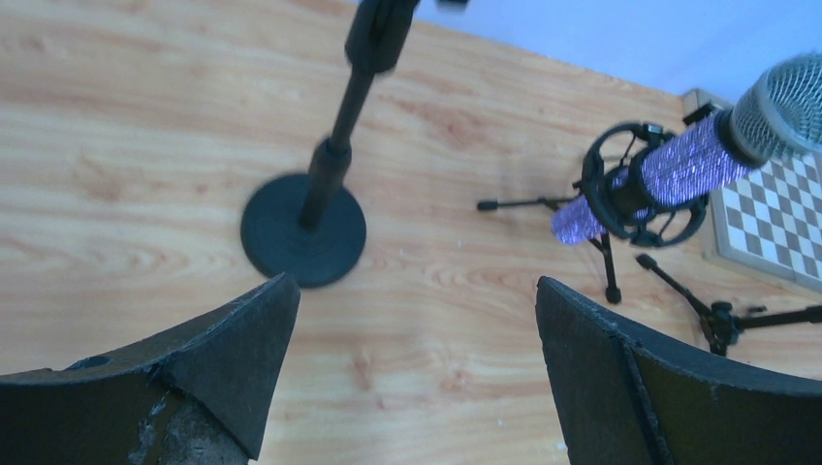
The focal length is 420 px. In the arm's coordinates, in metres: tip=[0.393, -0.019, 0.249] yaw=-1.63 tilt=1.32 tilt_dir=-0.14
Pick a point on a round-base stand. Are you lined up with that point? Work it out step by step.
Round-base stand: pixel (315, 254)
Spot straight below the gripper: (327, 364)
Gap right in the image ≈ -0.022 m
Gap up in the image ≈ 0.088 m
Image right, in the arm's axes = (cos(yaw), sin(yaw)) = (cos(-1.63), sin(-1.63)) = (-0.059, -0.998)
Image up, in the arm's axes = (-sin(yaw), cos(yaw)) = (0.998, -0.059)
Move = gap right × image right + gap up × image up = -0.022 × (-0.059, -0.998) + 0.088 × (0.998, -0.059) = (0.089, 0.017) m
Goal = tip + move = (0.393, -0.019) + (0.089, 0.017) = (0.482, -0.002) m
Length of the move = √(0.089² + 0.017²) = 0.091 m
Lined up (within 0.02 m)? 0.091 ≥ 0.02, so no
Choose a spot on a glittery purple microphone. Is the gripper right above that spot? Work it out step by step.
Glittery purple microphone: pixel (772, 126)
Spot straight below the gripper: (327, 364)
Gap right in the image ≈ 0.173 m
Gap up in the image ≈ 0.090 m
Image right, in the arm's axes = (cos(yaw), sin(yaw)) = (cos(-1.63), sin(-1.63)) = (-0.059, -0.998)
Image up, in the arm's axes = (-sin(yaw), cos(yaw)) = (0.998, -0.059)
Move = gap right × image right + gap up × image up = 0.173 × (-0.059, -0.998) + 0.090 × (0.998, -0.059) = (0.080, -0.178) m
Goal = tip + move = (0.393, -0.019) + (0.080, -0.178) = (0.473, -0.197) m
Length of the move = √(0.080² + (-0.178)²) = 0.195 m
Lined up (within 0.02 m)? 0.195 ≥ 0.02, so no
